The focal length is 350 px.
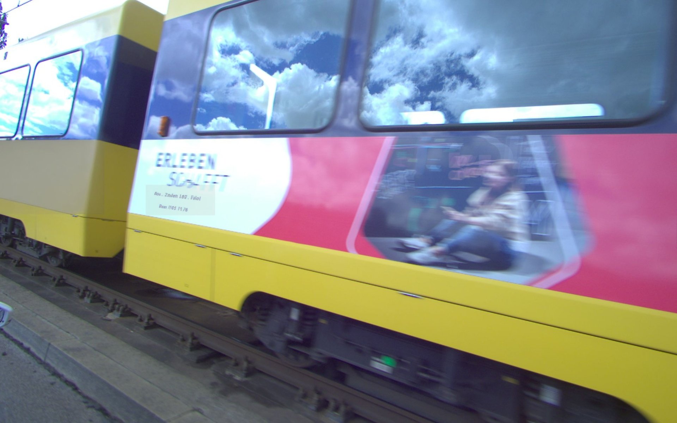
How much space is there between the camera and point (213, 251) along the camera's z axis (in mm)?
2759

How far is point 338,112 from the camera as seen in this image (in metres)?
2.53

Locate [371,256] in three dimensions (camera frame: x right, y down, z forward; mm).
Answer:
(188, 200, 2064)

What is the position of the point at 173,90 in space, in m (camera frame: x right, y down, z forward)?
(-1.57, -1.19, 3.28)

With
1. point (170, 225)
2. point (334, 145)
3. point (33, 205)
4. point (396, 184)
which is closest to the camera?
point (396, 184)

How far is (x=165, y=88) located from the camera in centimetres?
332

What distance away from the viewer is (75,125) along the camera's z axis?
13.8 ft

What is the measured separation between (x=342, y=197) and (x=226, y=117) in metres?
2.16

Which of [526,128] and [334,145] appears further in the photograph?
[334,145]

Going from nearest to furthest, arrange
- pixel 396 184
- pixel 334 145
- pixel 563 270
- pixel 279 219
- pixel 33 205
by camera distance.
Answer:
pixel 563 270 < pixel 396 184 < pixel 334 145 < pixel 279 219 < pixel 33 205

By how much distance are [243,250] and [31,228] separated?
3.91 meters

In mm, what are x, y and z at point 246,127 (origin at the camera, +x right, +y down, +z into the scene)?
(-702, -676, 2614)

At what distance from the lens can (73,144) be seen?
4191mm

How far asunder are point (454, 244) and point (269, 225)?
4.25 ft

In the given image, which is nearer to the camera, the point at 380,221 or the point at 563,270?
the point at 563,270

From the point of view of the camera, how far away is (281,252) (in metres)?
2.39

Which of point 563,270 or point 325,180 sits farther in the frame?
point 325,180

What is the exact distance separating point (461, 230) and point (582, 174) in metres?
0.60

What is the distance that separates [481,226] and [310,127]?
128 cm

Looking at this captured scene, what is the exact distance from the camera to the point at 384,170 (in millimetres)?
2058

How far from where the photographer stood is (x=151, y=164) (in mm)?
3296

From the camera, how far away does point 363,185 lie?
213 centimetres

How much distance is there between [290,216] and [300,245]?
22 cm
